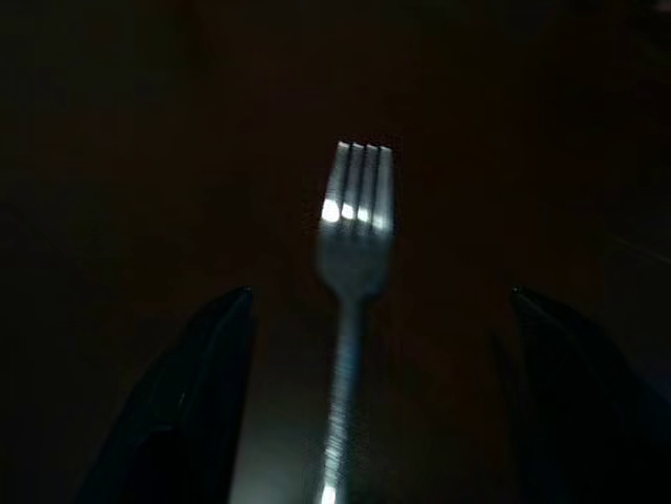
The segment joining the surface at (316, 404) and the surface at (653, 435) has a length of 7.0 centimeters.
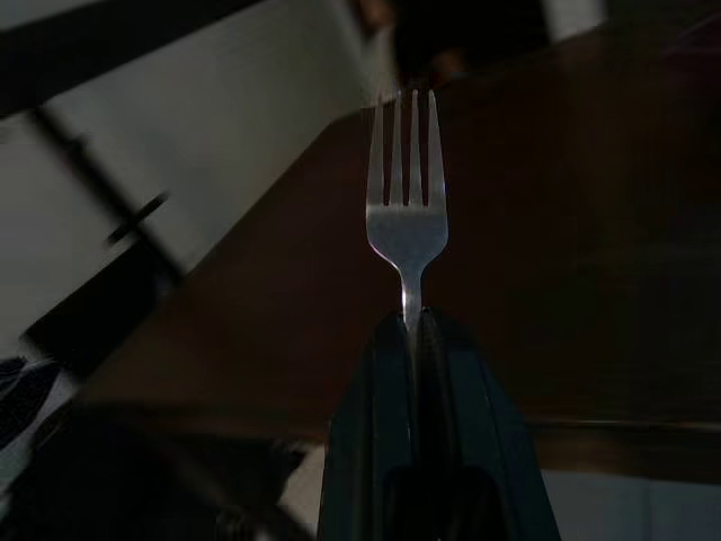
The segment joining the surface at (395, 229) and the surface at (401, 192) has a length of 1.3 centimeters.
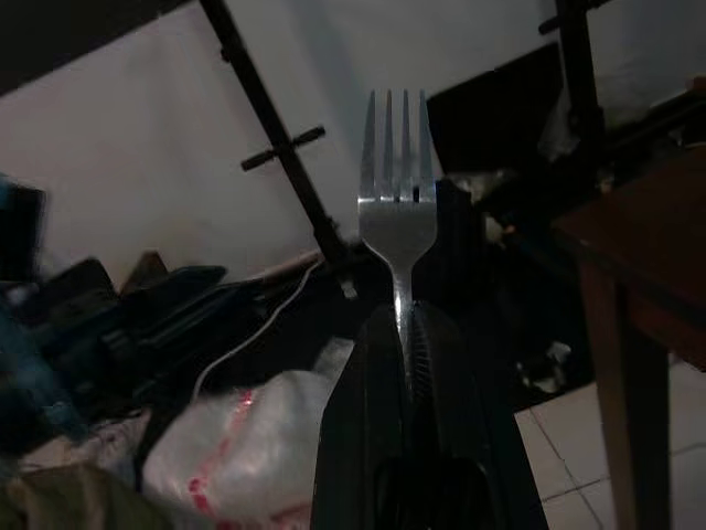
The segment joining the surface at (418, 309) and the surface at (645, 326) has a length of 24.4 centimeters.
